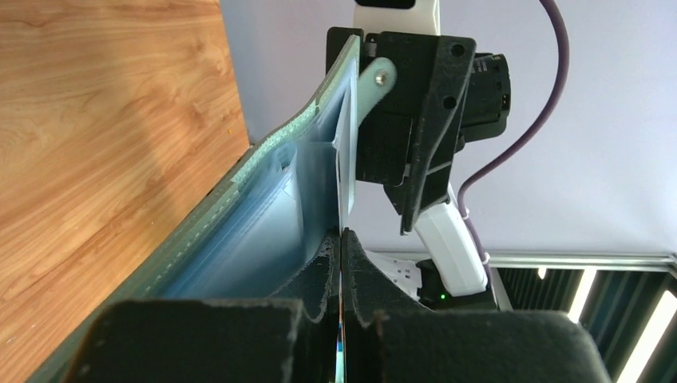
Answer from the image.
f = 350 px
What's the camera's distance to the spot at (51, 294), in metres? The camera is 0.29 metres from the spot at (51, 294).
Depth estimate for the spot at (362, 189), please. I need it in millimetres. 778 millimetres.
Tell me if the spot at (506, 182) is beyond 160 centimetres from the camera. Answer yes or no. No
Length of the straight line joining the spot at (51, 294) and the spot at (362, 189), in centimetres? Estimated: 58 centimetres.
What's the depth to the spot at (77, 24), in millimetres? Roughly 311 millimetres from the viewpoint.
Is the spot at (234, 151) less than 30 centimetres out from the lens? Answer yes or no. No
